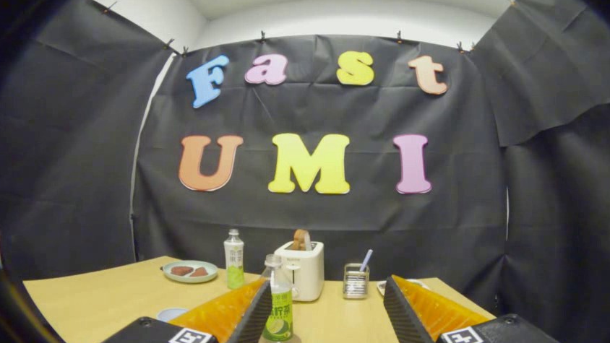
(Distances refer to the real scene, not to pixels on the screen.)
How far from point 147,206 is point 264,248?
0.658 m

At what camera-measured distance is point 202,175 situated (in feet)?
3.147

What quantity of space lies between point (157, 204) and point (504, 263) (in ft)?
5.089

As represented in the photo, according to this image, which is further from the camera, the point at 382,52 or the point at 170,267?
the point at 382,52

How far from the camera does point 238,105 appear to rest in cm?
101.8

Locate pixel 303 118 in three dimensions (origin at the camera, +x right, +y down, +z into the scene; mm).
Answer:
(-8, -259, 963)

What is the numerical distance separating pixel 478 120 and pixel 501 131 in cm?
12.4

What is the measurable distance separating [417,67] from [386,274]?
42.26 inches

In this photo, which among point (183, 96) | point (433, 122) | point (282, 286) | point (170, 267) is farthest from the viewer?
point (183, 96)

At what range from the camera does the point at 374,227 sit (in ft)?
2.699

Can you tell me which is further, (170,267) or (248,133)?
(248,133)

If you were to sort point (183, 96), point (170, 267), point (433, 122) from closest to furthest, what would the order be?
point (170, 267), point (433, 122), point (183, 96)

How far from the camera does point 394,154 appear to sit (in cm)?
87.3

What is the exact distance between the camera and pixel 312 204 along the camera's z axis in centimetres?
88.0

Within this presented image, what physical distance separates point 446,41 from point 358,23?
0.516 metres

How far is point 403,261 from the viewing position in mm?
774

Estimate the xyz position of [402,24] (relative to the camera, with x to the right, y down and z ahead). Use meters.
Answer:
(0.530, -1.012, 1.003)

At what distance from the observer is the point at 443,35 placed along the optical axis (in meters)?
0.945

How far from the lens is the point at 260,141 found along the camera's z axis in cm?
96.5

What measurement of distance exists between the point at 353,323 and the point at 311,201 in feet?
1.792

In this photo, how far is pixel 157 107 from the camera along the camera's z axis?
1064 millimetres

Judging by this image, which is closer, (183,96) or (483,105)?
(483,105)

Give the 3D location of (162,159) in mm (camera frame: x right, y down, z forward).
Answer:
(-709, -79, 992)
